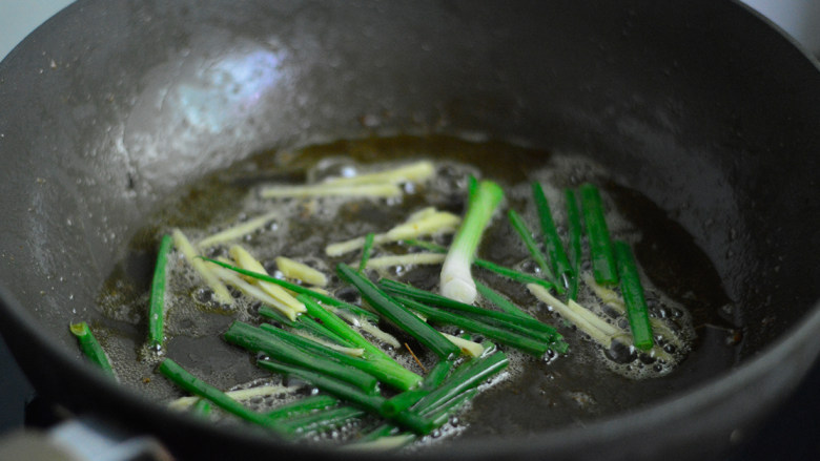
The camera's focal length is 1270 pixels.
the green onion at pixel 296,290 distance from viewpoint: 0.352 metres
